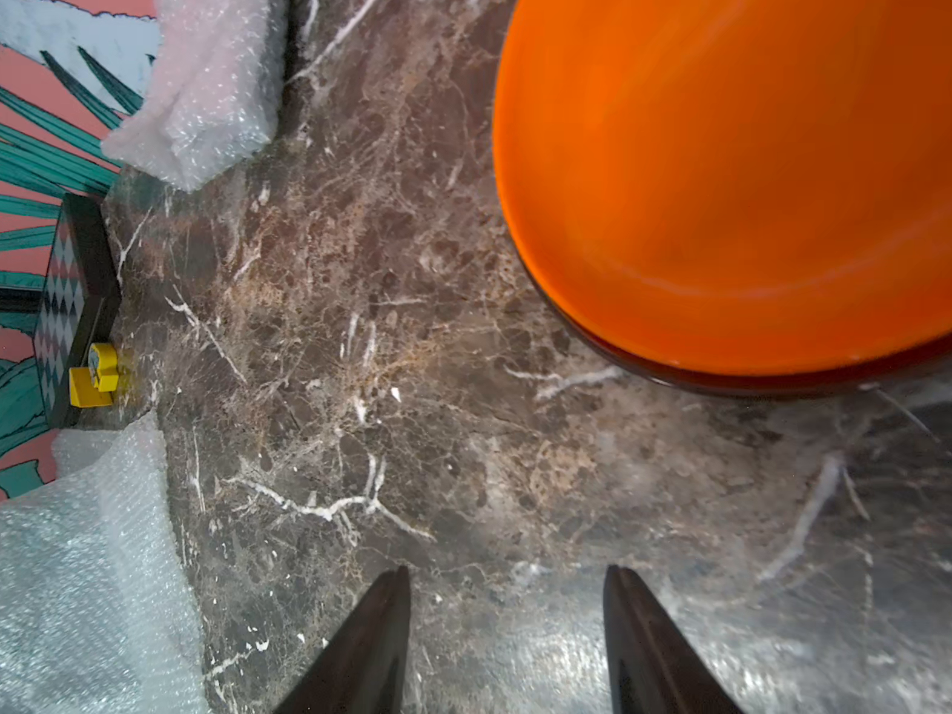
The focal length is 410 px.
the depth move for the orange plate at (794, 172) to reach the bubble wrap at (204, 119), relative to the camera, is farther
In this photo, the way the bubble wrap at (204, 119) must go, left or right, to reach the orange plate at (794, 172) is right.
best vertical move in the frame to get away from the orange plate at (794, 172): down
